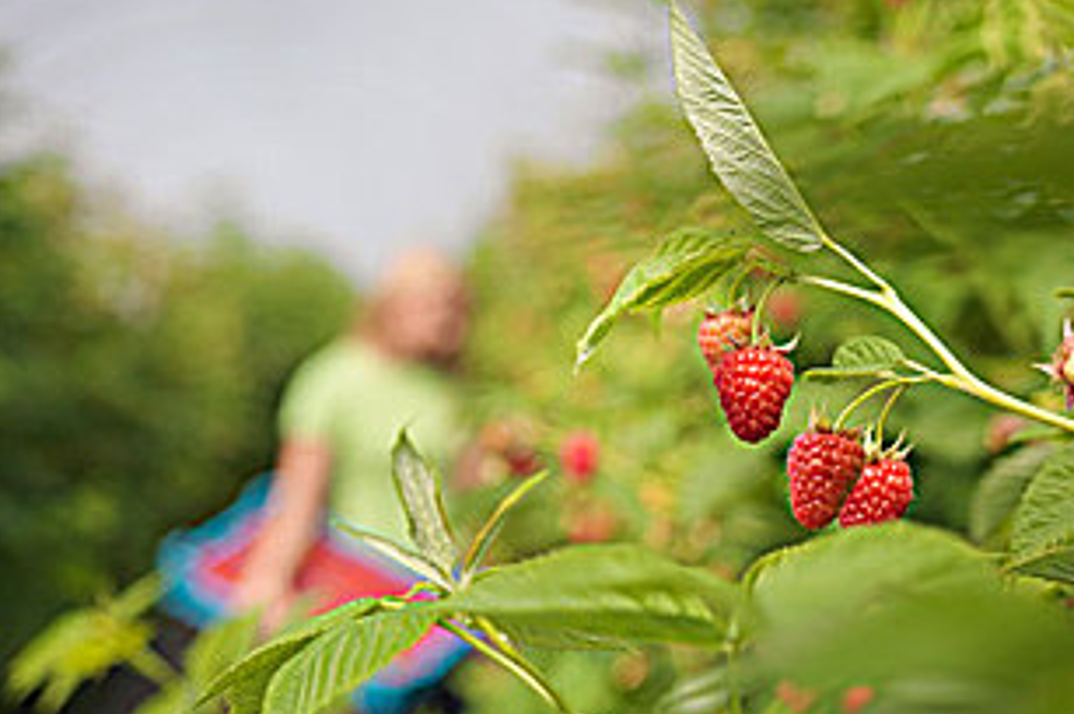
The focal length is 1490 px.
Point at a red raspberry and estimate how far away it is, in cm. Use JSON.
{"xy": [823, 474], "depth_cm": 40.9}
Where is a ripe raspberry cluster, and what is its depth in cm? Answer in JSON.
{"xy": [820, 449], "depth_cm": 40.8}
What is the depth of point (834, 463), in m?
0.407
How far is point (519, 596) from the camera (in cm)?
28.4
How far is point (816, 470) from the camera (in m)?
0.410
